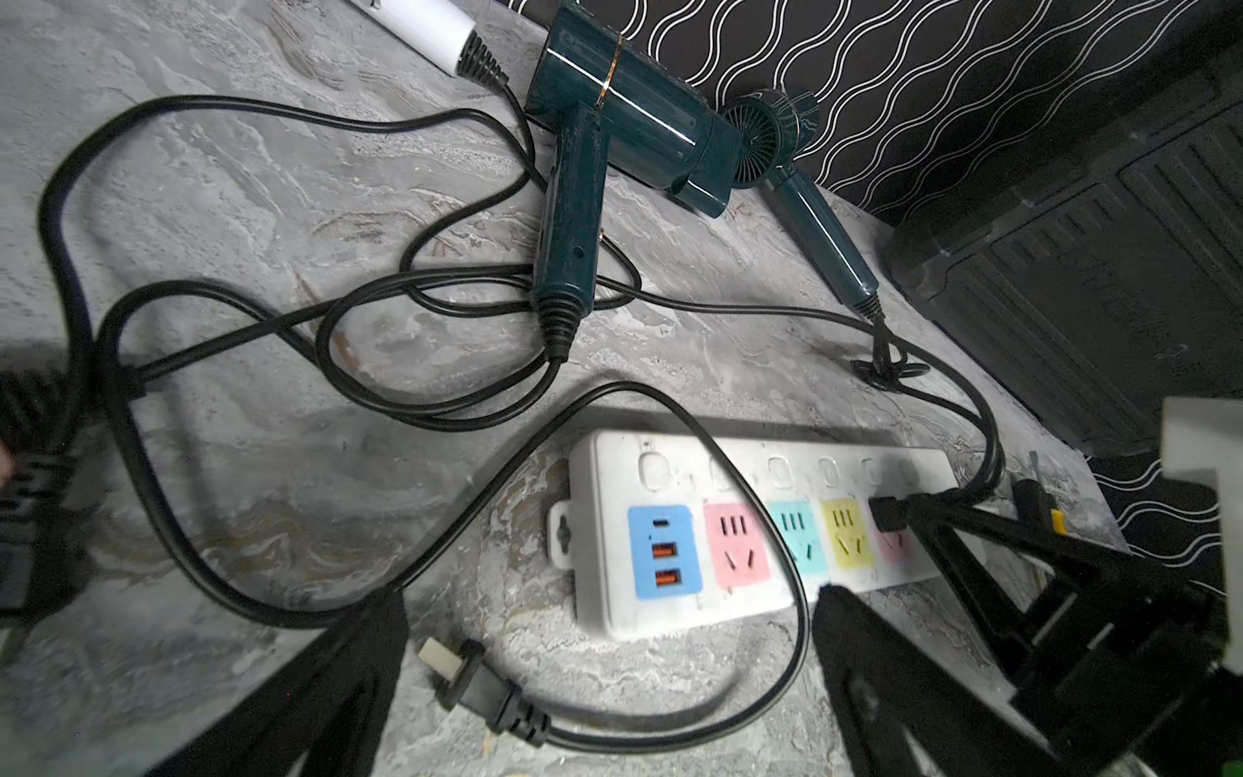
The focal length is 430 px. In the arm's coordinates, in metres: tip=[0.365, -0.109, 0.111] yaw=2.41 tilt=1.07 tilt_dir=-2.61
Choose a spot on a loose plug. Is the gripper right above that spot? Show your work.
Loose plug: at (470, 680)
Where the gripper would land: (489, 622)
Gap right in the image: about -0.011 m
Gap up in the image: about -0.016 m
Image right, in the arm's axes = (cos(yaw), sin(yaw)) = (cos(2.41), sin(2.41)) = (-0.744, 0.668)
Image up, in the arm's axes = (-sin(yaw), cos(yaw)) = (-0.668, -0.744)
Move = gap right * image right + gap up * image up = -0.011 * (-0.744, 0.668) + (-0.016) * (-0.668, -0.744) = (0.019, 0.005) m
Target = tip + move = (0.365, -0.109) + (0.019, 0.005) = (0.384, -0.104) m
Length of the move = sqrt(0.019^2 + 0.005^2) = 0.01965 m
Lined up (within 0.02 m)? 0.01965 < 0.02, so yes
